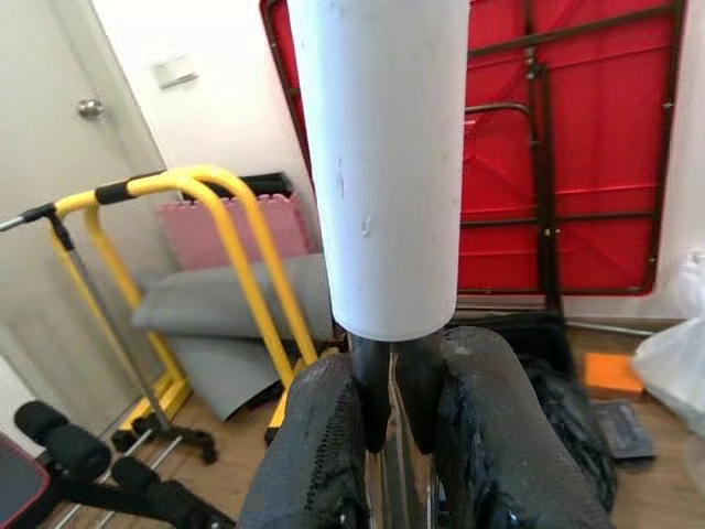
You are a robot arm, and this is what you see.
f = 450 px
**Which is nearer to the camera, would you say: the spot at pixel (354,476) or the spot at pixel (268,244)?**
the spot at pixel (354,476)

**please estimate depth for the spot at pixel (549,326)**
around 90.3 cm

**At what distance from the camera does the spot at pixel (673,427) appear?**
around 95.6 cm

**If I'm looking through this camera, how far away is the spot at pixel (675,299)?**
around 105.4 cm

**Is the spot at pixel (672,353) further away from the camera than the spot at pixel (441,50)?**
yes

